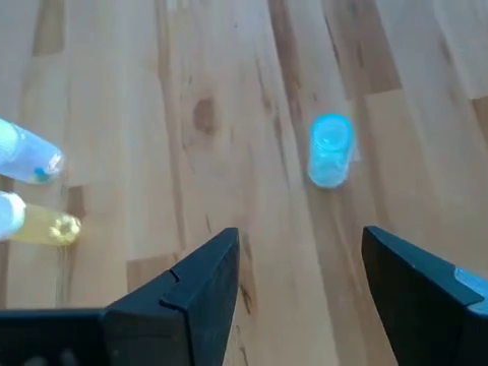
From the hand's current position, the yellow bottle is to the left.
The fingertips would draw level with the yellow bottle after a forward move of 6.5 centimetres.
